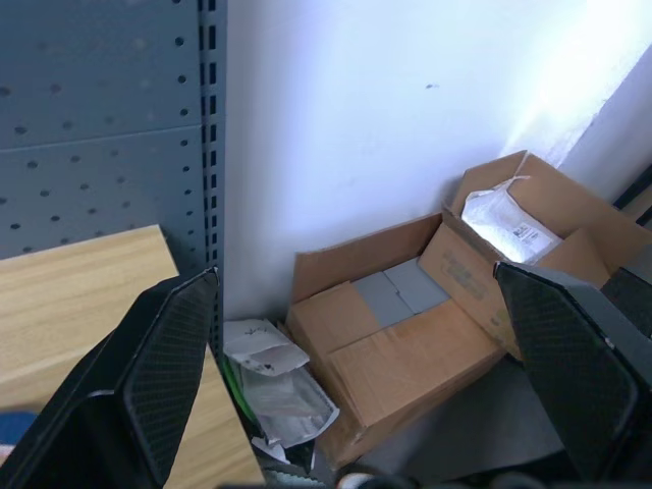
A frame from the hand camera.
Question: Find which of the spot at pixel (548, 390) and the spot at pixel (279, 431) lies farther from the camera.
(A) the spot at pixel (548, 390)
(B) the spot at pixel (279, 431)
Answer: B

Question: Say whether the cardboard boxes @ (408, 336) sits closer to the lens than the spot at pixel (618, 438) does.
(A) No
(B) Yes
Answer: A

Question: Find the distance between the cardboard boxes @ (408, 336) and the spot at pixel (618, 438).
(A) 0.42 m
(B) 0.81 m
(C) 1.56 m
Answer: B

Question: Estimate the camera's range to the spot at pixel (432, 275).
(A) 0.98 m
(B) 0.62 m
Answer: A

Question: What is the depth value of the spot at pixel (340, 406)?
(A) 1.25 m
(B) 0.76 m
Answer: B

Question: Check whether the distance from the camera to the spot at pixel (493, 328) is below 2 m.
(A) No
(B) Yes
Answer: B

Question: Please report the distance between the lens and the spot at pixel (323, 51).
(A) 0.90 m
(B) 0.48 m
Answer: B

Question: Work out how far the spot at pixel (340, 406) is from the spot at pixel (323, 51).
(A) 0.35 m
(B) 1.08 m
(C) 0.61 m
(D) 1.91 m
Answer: C

